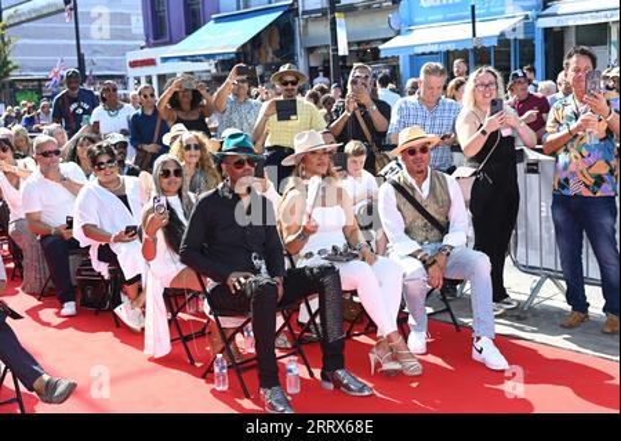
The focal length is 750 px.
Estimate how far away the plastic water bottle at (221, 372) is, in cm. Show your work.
Endpoints: (220, 353), (221, 391)
Real span ≈ 22.9 cm
Apparent span = sqrt((221 - 220)^2 + (391 - 353)^2) = 38 px
Depth = focal length * real span / apparent span = 750 * 22.9 / 38 = 452.0 cm
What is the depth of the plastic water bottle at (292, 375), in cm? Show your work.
Endpoints: (292, 355), (294, 394)
Real span ≈ 22.9 cm
Apparent span = sqrt((294 - 292)^2 + (394 - 355)^2) = 39 px
Depth = focal length * real span / apparent span = 750 * 22.9 / 39 = 440.4 cm
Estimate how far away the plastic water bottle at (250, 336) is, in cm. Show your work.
Endpoints: (248, 323), (250, 353)
Real span ≈ 21.0 cm
Apparent span = sqrt((250 - 248)^2 + (353 - 323)^2) = 30 px
Depth = focal length * real span / apparent span = 750 * 21.0 / 30 = 525.0 cm
